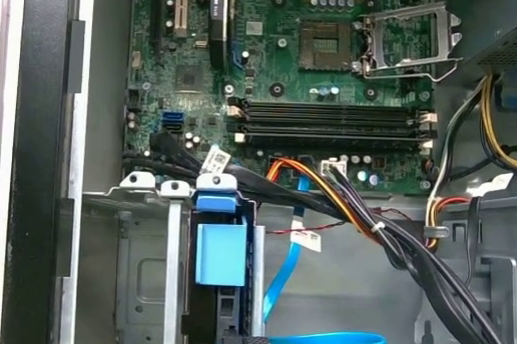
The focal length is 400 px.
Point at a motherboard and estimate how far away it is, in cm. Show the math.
Position in the image: (250, 47)
Opposite edges: (128, 75), (425, 75)
Size in the image = 425 - 128 = 297 px
True size ≈ 23.0 cm
Depth = focal length * true size / size in the image = 400 * 23.0 / 297 = 31.0 cm
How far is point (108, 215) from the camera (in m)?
0.292
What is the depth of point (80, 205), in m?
0.164
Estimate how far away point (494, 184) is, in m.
0.241
